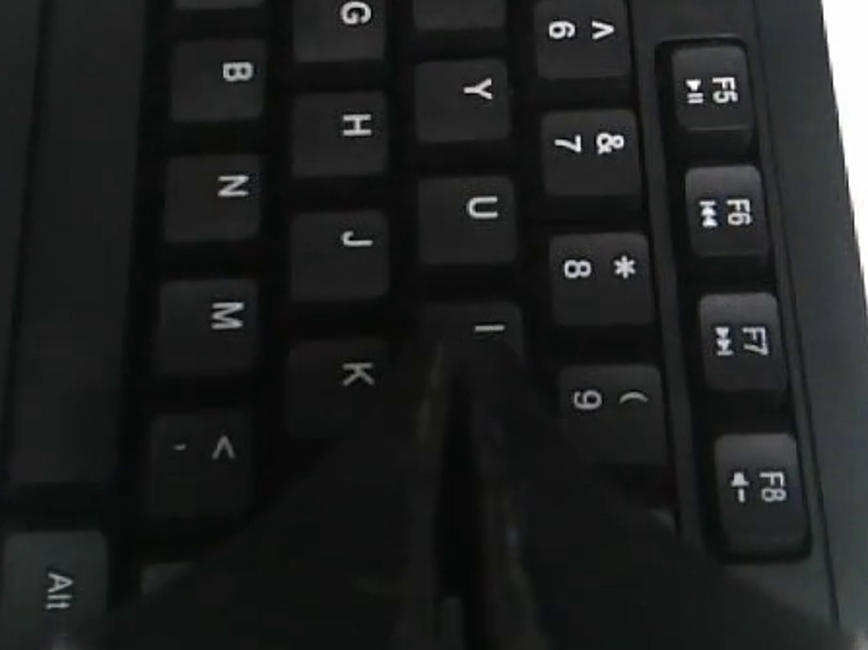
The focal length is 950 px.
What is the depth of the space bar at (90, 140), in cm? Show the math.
True span ≈ 1.6 cm
Opposite edges: (37, 137), (136, 144)
Span in the image = √((136 − 37)² + (144 − 137)²) = 99 px
Depth = focal length × true span / span in the image = 950 × 1.6 / 99 = 15.4 cm
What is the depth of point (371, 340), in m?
0.137
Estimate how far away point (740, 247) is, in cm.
13.9
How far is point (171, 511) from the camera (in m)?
0.131
